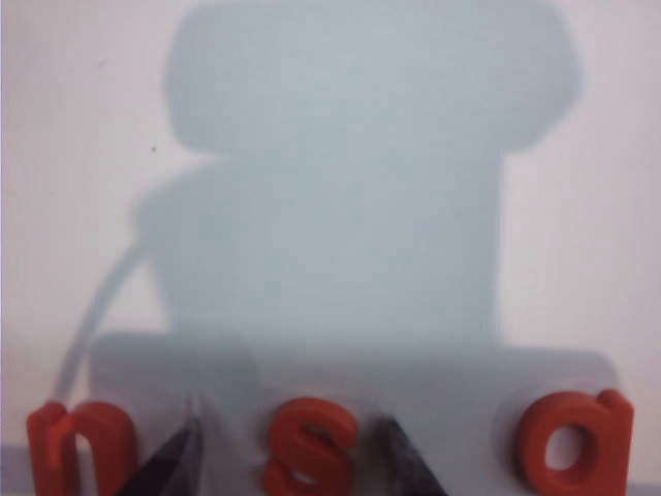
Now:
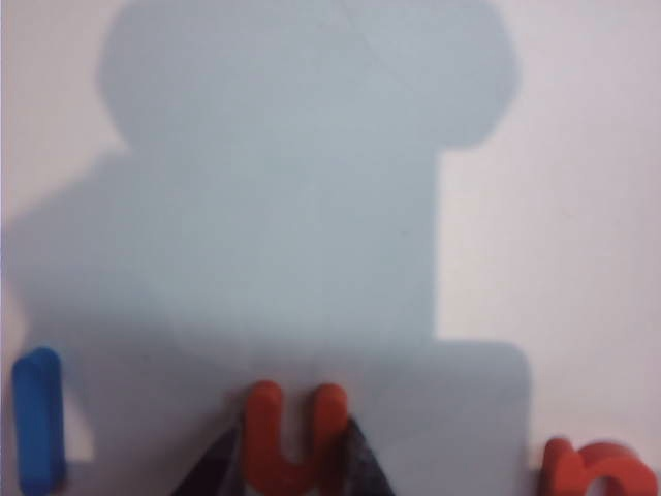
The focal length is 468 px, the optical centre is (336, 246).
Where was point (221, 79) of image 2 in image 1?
out of view
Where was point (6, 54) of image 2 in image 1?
out of view
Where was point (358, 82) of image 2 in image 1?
out of view
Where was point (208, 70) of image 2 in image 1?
out of view
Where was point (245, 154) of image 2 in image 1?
out of view
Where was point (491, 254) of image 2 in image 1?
out of view
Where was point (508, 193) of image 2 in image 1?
out of view
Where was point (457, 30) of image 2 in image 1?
out of view
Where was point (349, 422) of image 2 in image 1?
on the gripper
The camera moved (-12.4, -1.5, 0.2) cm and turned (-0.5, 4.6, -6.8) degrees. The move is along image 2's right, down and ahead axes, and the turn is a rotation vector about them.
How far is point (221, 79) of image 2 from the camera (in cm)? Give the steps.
Same point in image 1: out of view, so can't triangulate
Depth by eye: about 9.2 cm
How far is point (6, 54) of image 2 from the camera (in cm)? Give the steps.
Same point in image 1: out of view, so can't triangulate
Depth by eye: about 9.2 cm
